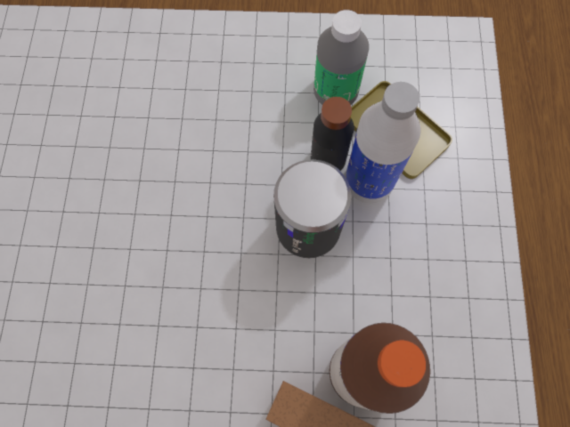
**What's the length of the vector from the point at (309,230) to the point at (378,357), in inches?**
6.0 inches

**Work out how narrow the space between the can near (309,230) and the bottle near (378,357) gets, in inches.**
3.8 inches

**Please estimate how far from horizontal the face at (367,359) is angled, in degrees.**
62°

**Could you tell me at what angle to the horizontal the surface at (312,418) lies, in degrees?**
0°

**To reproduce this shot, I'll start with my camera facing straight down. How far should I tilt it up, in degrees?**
19°

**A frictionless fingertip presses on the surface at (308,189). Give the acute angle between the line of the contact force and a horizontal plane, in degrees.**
90°

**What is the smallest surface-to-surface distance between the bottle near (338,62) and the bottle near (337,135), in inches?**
1.8 inches

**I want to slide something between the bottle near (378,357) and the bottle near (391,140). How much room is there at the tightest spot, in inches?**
6.1 inches

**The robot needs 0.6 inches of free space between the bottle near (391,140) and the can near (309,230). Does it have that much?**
yes

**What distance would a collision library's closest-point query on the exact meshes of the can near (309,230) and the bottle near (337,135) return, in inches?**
1.3 inches

